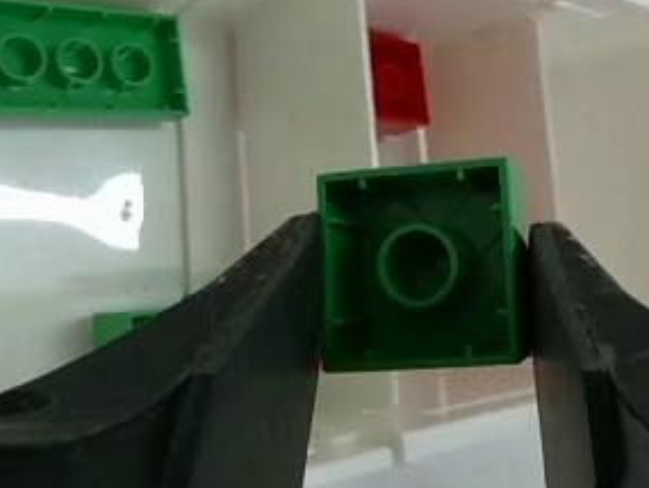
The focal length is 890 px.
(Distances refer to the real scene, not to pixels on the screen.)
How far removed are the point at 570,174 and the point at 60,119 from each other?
223 millimetres

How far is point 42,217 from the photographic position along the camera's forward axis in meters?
0.260

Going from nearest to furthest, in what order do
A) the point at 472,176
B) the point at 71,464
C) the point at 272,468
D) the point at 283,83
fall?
the point at 71,464 → the point at 272,468 → the point at 472,176 → the point at 283,83

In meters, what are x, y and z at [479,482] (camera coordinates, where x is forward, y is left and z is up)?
(0.362, -0.062, -0.094)

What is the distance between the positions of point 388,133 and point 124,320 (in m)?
0.124

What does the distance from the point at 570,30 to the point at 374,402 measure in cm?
16.9

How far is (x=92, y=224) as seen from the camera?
0.269 m

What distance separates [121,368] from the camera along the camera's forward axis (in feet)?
0.299

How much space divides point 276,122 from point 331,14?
4.0 cm

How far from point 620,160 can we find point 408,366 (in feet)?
0.868

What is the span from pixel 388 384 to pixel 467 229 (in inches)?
4.26

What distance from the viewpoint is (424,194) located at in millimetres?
148

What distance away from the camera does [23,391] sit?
0.087 m

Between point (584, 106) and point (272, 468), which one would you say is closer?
point (272, 468)

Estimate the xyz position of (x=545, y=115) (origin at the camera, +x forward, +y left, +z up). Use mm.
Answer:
(305, -78, 45)

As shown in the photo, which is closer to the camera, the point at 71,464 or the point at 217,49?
the point at 71,464

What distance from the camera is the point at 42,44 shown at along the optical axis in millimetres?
255

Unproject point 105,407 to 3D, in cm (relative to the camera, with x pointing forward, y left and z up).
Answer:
(7.9, 1.8, -1.3)

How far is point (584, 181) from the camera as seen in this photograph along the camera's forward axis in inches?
15.17

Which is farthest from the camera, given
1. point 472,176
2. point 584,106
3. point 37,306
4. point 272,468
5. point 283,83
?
point 584,106

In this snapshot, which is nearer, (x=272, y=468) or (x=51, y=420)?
(x=51, y=420)

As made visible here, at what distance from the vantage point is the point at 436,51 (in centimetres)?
34.0

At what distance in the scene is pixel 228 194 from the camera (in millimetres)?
295
